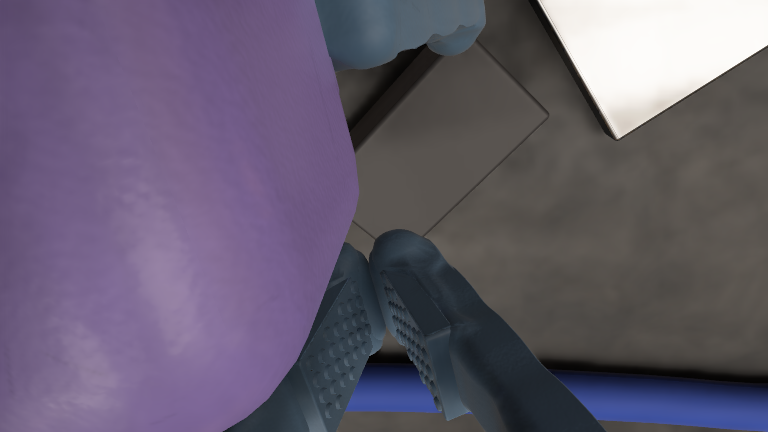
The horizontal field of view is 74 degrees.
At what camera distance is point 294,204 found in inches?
1.01

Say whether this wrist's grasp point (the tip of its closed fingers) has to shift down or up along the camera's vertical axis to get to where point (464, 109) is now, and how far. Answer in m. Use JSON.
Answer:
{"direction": "up", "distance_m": 0.059}

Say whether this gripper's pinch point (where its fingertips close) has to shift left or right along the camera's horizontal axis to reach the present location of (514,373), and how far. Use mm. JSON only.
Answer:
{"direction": "right", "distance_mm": 23}

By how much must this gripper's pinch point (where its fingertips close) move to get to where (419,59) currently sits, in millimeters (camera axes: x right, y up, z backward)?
(17, 87, -94)

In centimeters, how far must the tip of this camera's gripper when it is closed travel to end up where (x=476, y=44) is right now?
10.7

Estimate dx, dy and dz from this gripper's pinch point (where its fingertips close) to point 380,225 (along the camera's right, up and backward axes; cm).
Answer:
(0.0, 1.3, -9.0)

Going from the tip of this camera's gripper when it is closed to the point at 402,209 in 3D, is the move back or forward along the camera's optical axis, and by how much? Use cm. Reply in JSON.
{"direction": "forward", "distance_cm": 8.7}

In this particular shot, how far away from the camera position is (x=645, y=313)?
0.995ft

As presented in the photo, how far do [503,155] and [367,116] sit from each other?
0.226 feet

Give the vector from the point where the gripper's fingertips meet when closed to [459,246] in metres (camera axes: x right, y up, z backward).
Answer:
(0.044, 0.000, -0.151)

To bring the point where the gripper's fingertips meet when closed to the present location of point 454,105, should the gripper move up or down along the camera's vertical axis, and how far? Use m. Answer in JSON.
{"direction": "up", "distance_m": 0.061}

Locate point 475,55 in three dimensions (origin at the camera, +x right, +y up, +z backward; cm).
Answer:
(3.5, 6.1, -19.4)

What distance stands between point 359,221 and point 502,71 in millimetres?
85

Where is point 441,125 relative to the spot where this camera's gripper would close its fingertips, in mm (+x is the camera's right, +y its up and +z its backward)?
(25, 54, -71)

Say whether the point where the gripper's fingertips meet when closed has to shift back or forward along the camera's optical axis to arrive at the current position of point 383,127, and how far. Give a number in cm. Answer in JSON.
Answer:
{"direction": "forward", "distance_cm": 7.2}

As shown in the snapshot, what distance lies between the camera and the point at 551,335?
0.310 m

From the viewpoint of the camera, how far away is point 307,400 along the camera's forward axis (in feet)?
0.325

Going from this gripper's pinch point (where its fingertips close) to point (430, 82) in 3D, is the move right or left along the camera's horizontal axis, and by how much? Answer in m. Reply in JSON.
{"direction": "right", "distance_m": 0.020}

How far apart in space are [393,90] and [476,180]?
0.184ft

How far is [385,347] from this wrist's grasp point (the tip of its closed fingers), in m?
0.191
